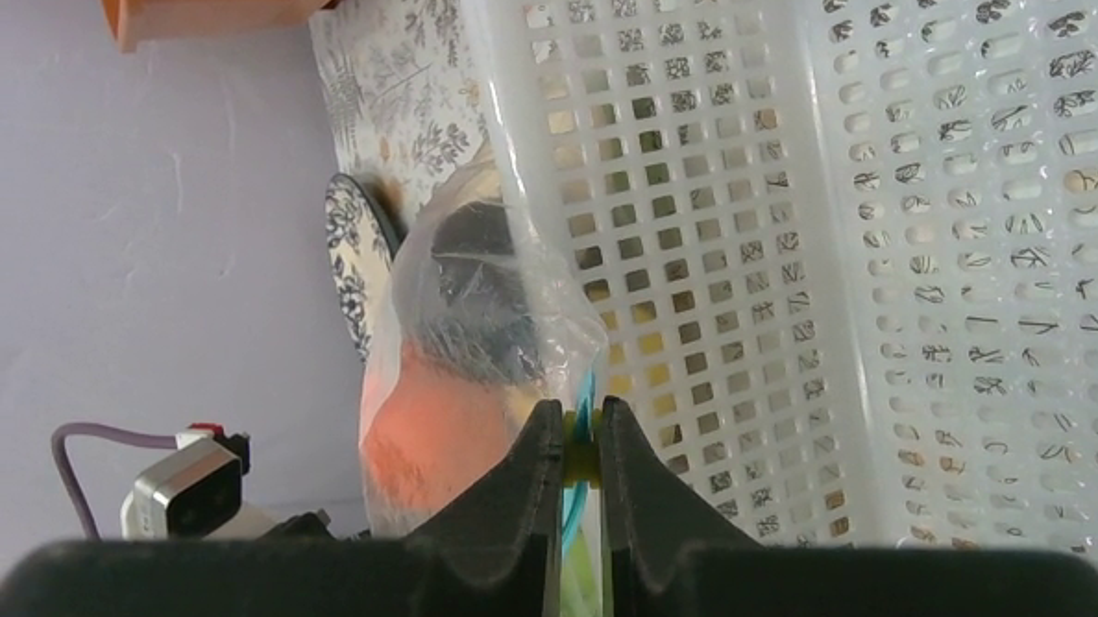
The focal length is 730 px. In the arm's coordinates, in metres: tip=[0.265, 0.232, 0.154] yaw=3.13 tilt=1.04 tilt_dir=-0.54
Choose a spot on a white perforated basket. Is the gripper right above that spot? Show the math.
White perforated basket: pixel (840, 126)
Spot straight below the gripper: (958, 285)
Error right in the picture ~ -0.049 m
Error up in the picture ~ 0.040 m
Picture right, in the arm's axes = (cos(yaw), sin(yaw)) = (cos(3.13), sin(3.13)) = (-1.000, 0.012)
Picture up, in the arm's axes = (-sin(yaw), cos(yaw)) = (-0.012, -1.000)
Move = error right * picture right + error up * picture up = -0.049 * (-1.000, 0.012) + 0.040 * (-0.012, -1.000) = (0.049, -0.041) m
Goal = tip + move = (0.265, 0.232) + (0.049, -0.041) = (0.314, 0.191) m
Distance to move = sqrt(0.049**2 + (-0.041)**2) = 0.064 m
Lined up (within 0.02 m)? 0.064 >= 0.02, so no
